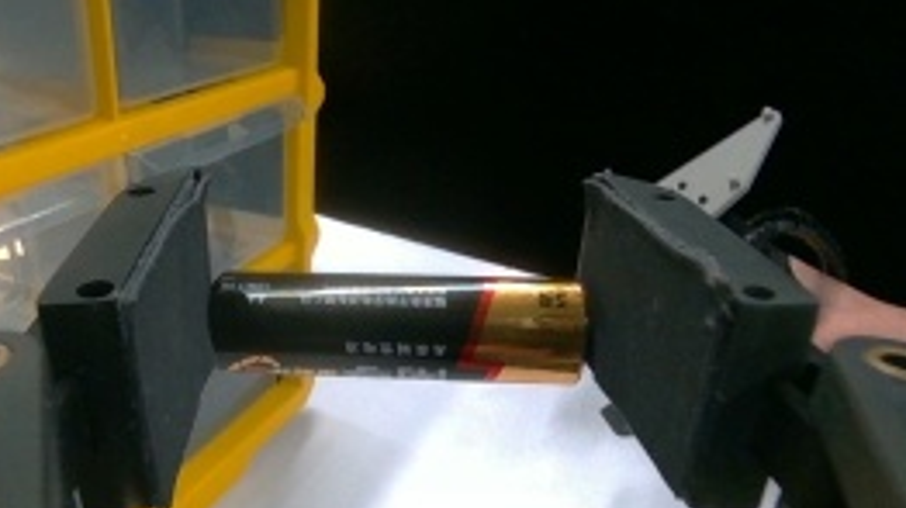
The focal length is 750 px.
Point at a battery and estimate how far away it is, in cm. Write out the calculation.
Pixel: (392, 330)
Edges: (396, 373), (399, 273)
Apparent size = √((399 − 396)² + (373 − 273)²) = 100 px
Actual size ≈ 1.6 cm
Depth = focal length × actual size / apparent size = 750 × 1.6 / 100 = 12.0 cm
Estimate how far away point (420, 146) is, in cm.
82.7
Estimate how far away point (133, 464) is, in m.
0.086
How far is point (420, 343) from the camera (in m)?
0.117
